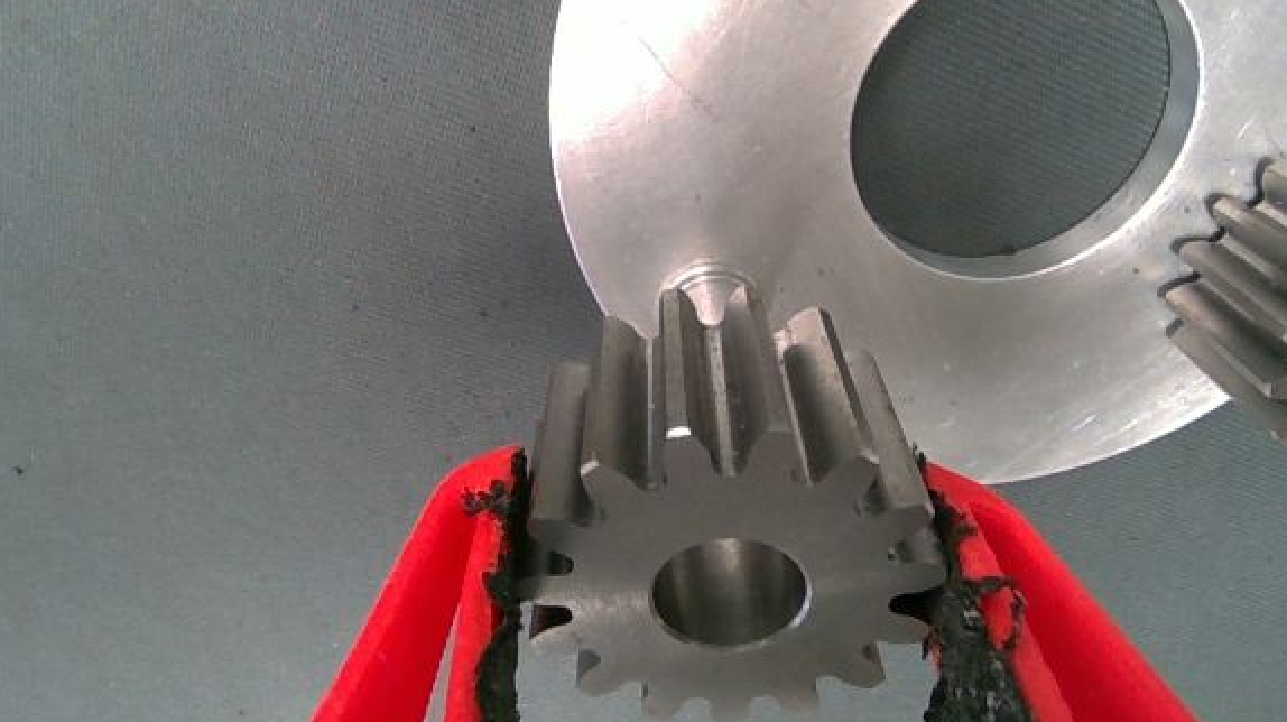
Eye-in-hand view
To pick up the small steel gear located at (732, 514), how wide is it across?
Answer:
It measures about 3.6 cm.
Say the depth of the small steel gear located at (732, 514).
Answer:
The small steel gear located at (732, 514) sits about 7.9 cm away.
